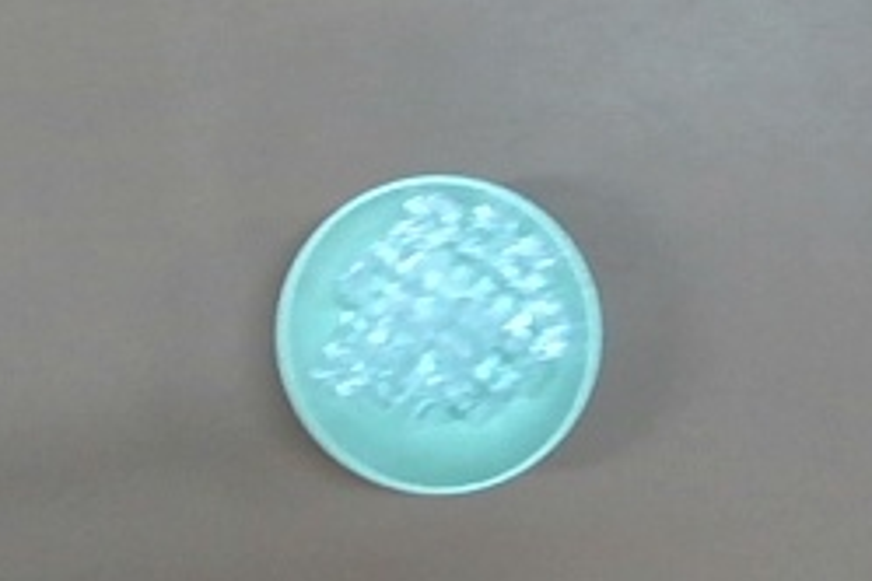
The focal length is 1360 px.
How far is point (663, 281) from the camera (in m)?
0.618
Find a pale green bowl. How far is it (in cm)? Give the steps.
Position in the image: (439, 334)
Endpoints: (274, 336), (604, 336)
Size in pixels = 604 - 274 = 330 px
Real size ≈ 14.2 cm
Distance = focal length * real size / size in pixels = 1360 * 14.2 / 330 = 58.5 cm
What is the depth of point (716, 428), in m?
0.628
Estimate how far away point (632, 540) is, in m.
0.636
